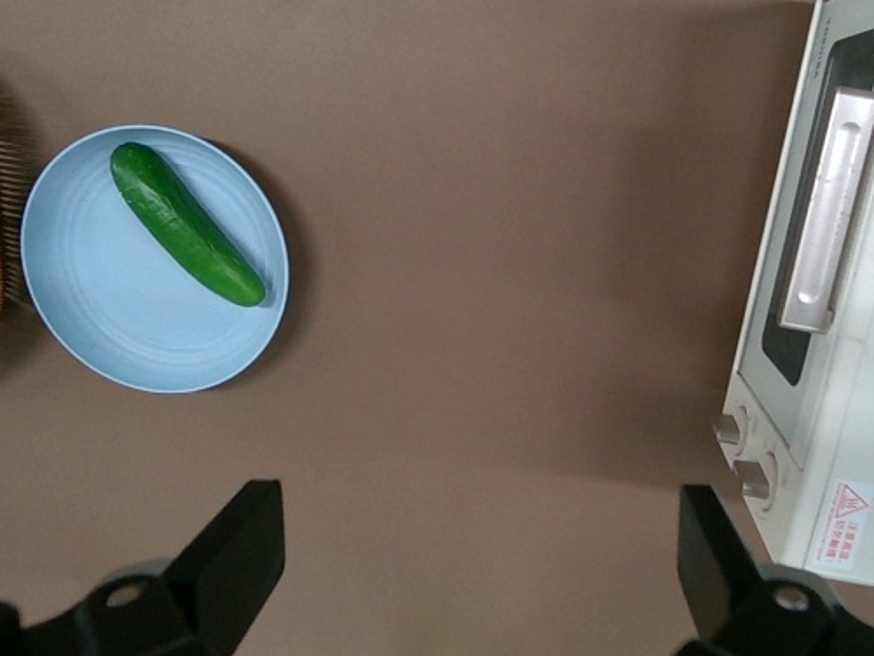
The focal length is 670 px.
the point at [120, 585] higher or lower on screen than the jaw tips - lower
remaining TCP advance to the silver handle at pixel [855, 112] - 22 cm
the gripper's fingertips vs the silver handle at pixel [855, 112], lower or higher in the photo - lower
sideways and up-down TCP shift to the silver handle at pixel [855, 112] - right 18 cm / up 10 cm
